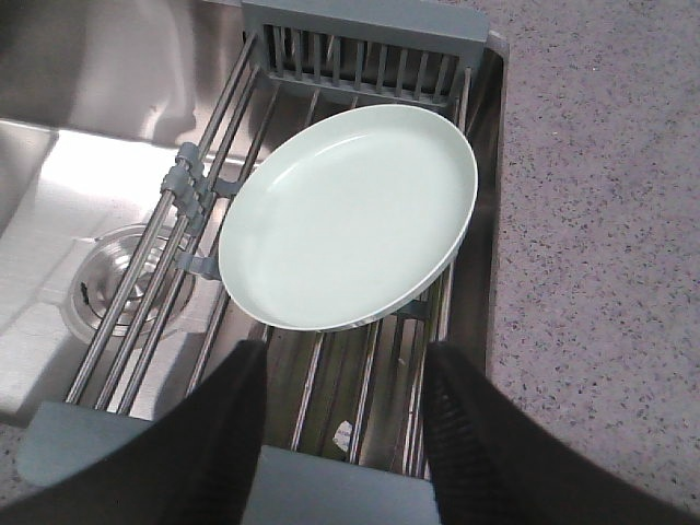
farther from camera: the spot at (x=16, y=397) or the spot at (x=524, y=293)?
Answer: the spot at (x=16, y=397)
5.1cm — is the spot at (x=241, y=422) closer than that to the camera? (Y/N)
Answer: N
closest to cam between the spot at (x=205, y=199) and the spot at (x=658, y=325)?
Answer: the spot at (x=658, y=325)
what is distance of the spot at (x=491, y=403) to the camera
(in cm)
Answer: 9.0cm
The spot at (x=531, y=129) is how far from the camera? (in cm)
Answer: 36.4cm
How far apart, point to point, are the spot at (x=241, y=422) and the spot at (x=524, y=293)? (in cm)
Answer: 23.2cm
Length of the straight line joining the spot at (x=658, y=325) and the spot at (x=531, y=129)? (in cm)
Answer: 14.9cm
